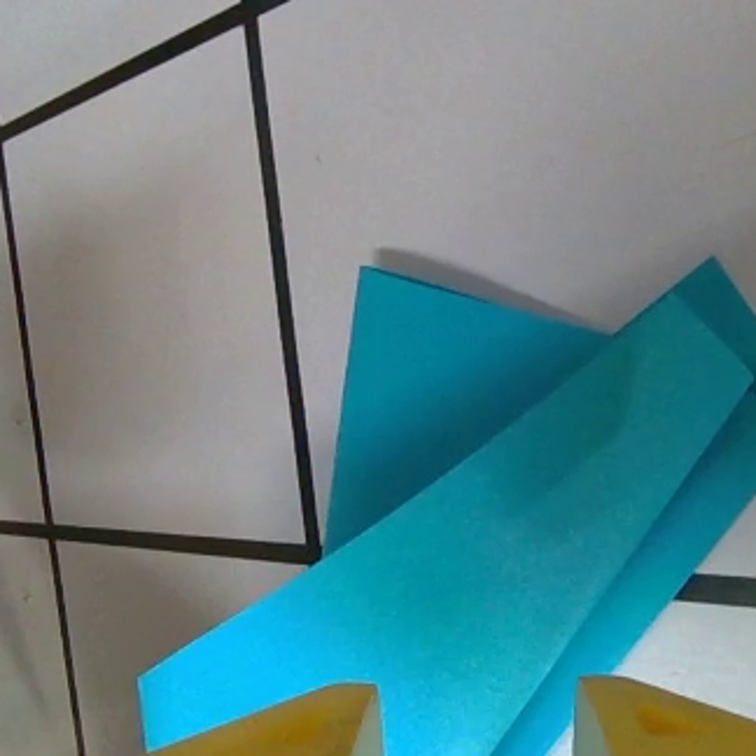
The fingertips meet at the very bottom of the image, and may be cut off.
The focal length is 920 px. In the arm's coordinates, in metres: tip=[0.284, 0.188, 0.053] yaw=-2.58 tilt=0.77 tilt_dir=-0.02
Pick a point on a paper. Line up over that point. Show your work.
Paper: at (540, 472)
Where the gripper would land: (666, 621)
Error right in the image ≈ -0.013 m
Error up in the image ≈ 0.020 m
Image right, in the arm's axes = (cos(yaw), sin(yaw)) = (cos(-2.58), sin(-2.58)) = (-0.846, -0.533)
Image up, in the arm's axes = (-sin(yaw), cos(yaw)) = (0.533, -0.846)
Move = error right * image right + error up * image up = -0.013 * (-0.846, -0.533) + 0.020 * (0.533, -0.846) = (0.022, -0.010) m
New position = tip + move = (0.284, 0.188) + (0.022, -0.010) = (0.306, 0.178) m
Distance to move = sqrt(0.022^2 + (-0.010)^2) = 0.024 m
Lined up before the move (within 0.02 m)? 0.024 >= 0.02, so no
